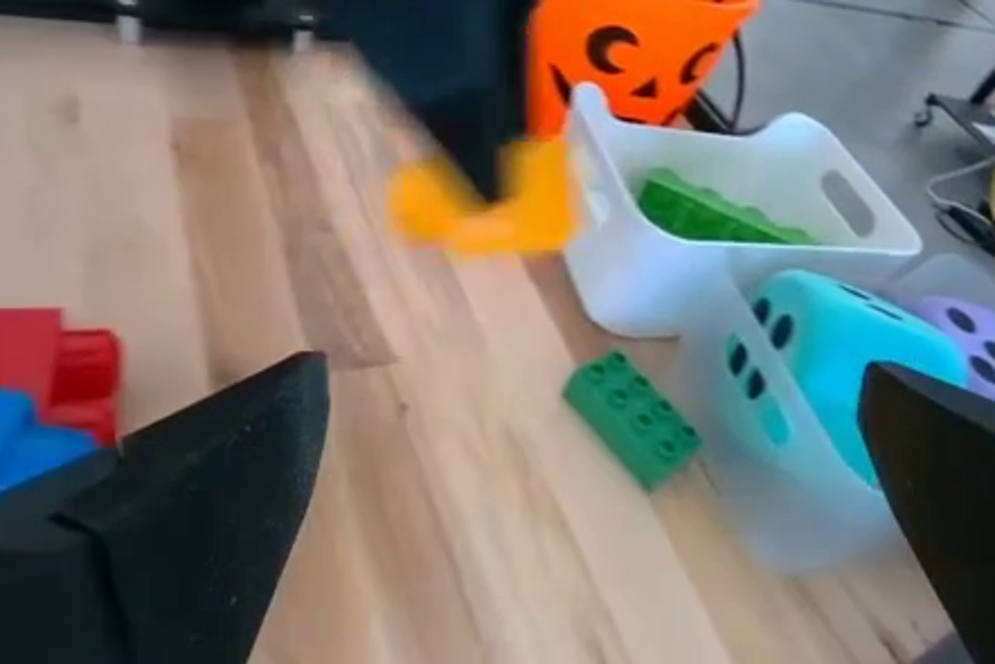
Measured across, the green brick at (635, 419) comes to 35 mm.
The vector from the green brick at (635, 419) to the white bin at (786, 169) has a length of 249 mm.
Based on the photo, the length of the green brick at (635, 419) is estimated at 64 mm.
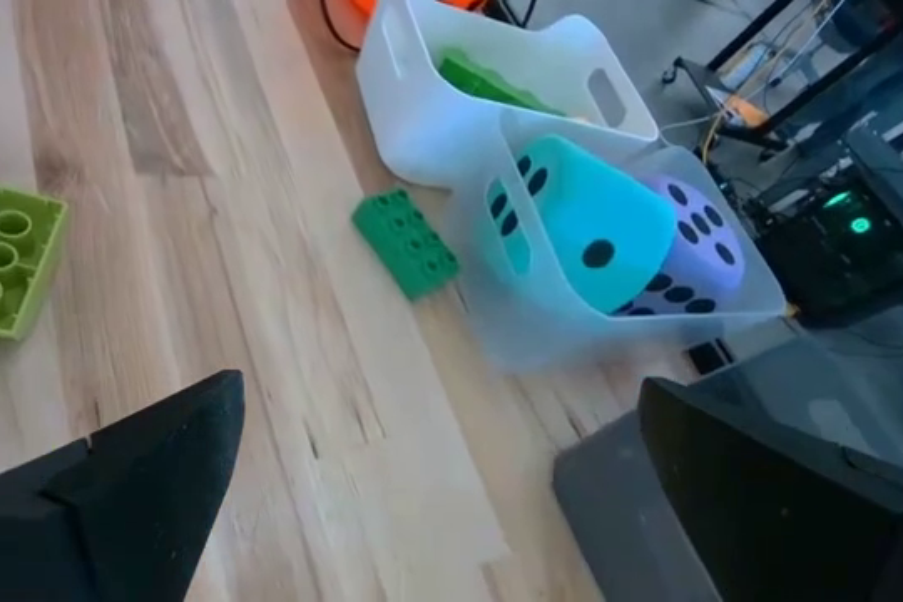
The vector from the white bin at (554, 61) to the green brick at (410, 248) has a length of 250 mm.
